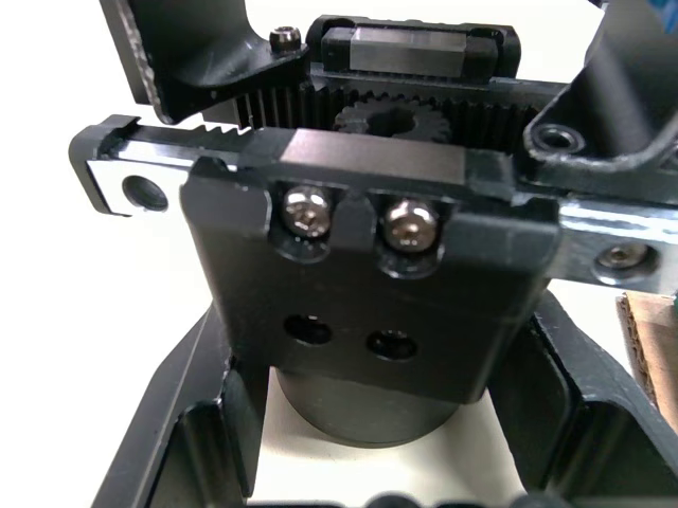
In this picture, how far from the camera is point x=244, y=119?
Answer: 68 mm
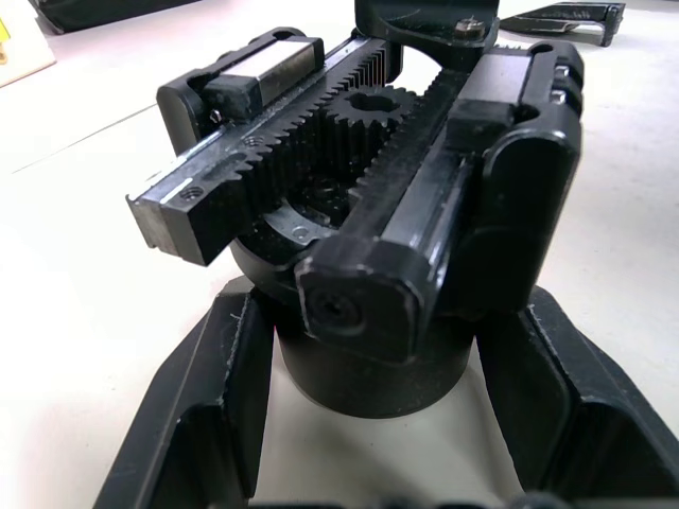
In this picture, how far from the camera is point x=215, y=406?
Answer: 57 mm
